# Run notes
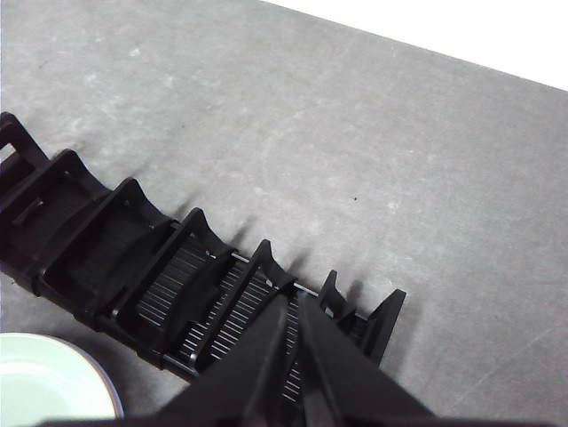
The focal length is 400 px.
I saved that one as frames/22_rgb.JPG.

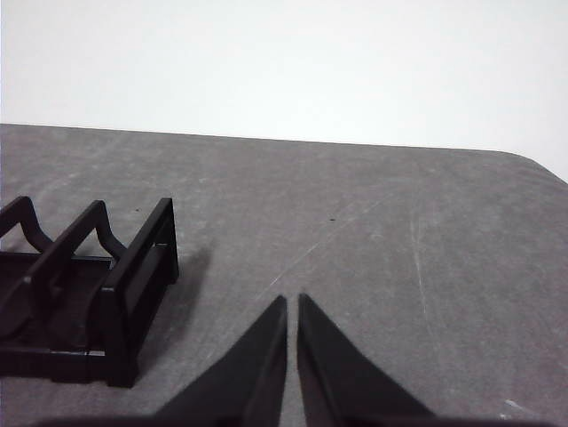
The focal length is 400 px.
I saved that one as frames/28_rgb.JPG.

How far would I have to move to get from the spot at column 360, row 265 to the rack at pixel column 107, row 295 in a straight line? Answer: Roughly 23.8 centimetres.
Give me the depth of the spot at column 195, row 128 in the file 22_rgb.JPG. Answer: Roughly 48.0 centimetres.
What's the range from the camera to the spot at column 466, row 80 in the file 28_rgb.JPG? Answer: Roughly 67.5 centimetres.
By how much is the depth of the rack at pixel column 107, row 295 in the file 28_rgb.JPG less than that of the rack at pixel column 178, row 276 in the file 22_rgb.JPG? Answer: 12.1 centimetres.
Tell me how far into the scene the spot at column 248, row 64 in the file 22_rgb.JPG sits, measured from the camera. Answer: Roughly 55.0 centimetres.
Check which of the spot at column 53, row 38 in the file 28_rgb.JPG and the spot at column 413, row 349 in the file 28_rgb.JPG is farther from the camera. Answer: The spot at column 53, row 38 in the file 28_rgb.JPG.
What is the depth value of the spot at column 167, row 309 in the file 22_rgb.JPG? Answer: Roughly 32.7 centimetres.
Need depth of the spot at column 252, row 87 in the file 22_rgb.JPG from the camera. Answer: Roughly 52.4 centimetres.
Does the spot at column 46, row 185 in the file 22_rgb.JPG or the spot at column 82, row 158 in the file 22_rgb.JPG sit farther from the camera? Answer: The spot at column 82, row 158 in the file 22_rgb.JPG.
